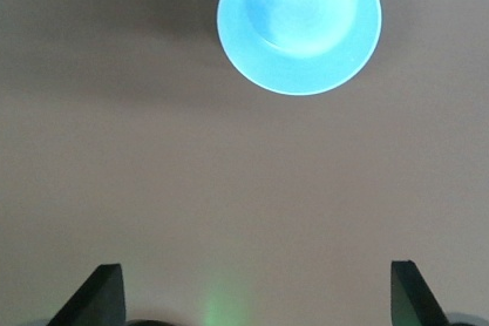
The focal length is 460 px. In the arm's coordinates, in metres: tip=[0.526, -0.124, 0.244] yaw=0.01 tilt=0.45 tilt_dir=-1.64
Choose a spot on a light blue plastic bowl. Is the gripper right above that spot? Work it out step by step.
Light blue plastic bowl: at (299, 9)
Where the gripper would land: (282, 16)
Gap right in the image: about 0.014 m
Gap up in the image: about 0.005 m
Image right, in the arm's axes = (cos(yaw), sin(yaw)) = (cos(0.01), sin(0.01)) = (1.000, 0.010)
Image up, in the arm's axes = (-sin(yaw), cos(yaw)) = (-0.010, 1.000)
Move = gap right * image right + gap up * image up = 0.014 * (1.000, 0.010) + 0.005 * (-0.010, 1.000) = (0.014, 0.005) m
Target = tip + move = (0.526, -0.124) + (0.014, 0.005) = (0.540, -0.119) m
Distance to move = sqrt(0.014^2 + 0.005^2) = 0.015 m
Lined up (within 0.02 m)? 0.015 < 0.02, so yes
